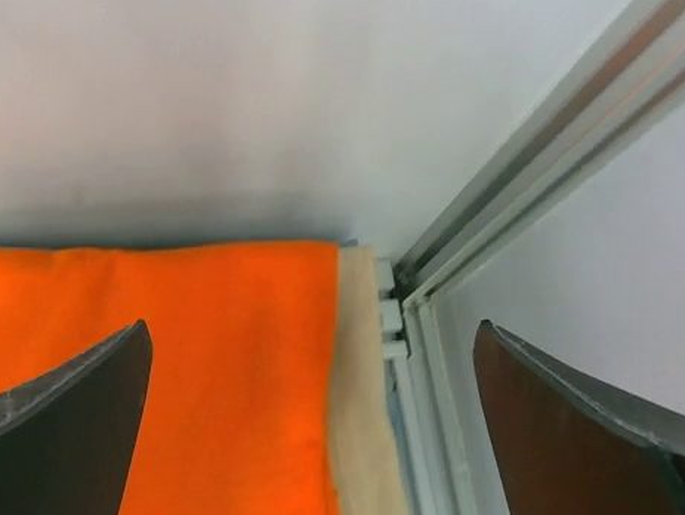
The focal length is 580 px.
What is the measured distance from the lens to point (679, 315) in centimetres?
22.6

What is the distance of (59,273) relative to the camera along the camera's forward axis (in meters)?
0.26

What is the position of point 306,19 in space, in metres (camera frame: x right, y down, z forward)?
(-0.012, -0.079, 0.192)

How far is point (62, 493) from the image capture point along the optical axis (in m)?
0.10

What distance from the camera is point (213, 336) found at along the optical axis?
0.27 m

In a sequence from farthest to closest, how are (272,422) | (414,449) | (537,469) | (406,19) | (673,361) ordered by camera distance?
(414,449) > (272,422) > (673,361) > (406,19) > (537,469)

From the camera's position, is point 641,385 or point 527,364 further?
point 641,385

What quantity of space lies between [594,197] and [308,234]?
16.0 cm

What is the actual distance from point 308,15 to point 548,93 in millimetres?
119

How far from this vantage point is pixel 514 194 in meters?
0.30

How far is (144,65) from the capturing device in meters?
0.20

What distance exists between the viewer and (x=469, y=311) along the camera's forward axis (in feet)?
1.22

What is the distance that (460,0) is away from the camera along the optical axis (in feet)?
0.64

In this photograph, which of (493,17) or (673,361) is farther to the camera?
(673,361)

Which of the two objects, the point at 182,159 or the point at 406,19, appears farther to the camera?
the point at 182,159

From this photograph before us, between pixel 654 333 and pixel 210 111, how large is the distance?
0.20 m

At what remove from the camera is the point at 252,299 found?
0.925 feet

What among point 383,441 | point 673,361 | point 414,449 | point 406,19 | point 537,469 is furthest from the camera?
point 414,449

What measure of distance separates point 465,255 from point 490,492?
14.3cm

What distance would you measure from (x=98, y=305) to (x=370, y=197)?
0.497 ft

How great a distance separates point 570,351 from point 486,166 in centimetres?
10.2

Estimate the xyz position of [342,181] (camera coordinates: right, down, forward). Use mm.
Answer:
(0, -39, 300)

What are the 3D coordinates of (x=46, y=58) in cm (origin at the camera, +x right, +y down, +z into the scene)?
(-9.9, -6.7, 18.9)
